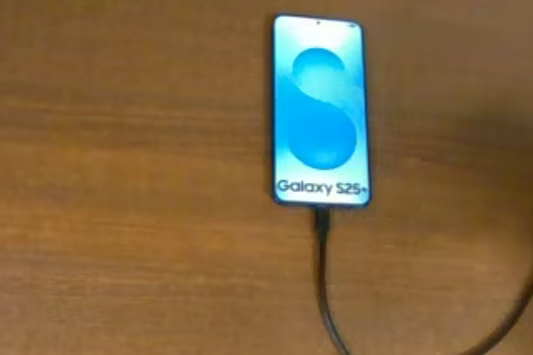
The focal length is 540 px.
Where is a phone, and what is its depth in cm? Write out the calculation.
Pixel: (318, 44)
Edge pixels: (273, 110), (365, 110)
Size in the image = 365 - 273 = 92 px
Actual size ≈ 7.3 cm
Depth = focal length · actual size / size in the image = 540 · 7.3 / 92 = 42.8 cm
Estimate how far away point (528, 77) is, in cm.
47.1
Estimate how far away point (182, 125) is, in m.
0.41
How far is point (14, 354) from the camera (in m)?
0.35
